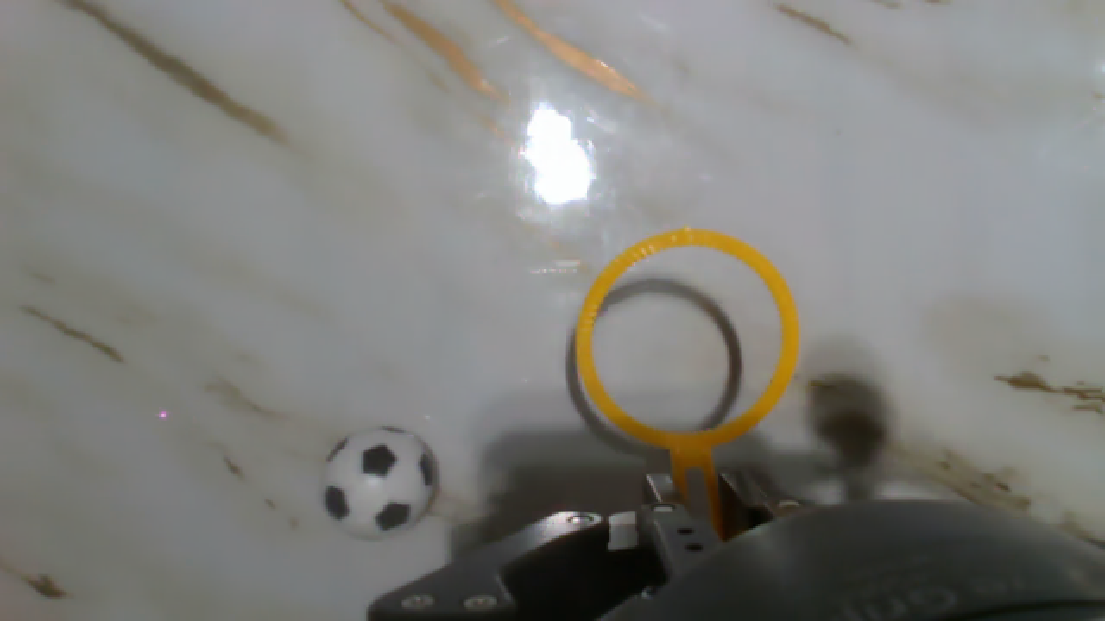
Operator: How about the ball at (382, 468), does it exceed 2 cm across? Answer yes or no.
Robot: Yes
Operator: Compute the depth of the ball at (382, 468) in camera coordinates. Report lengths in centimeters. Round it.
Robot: 24
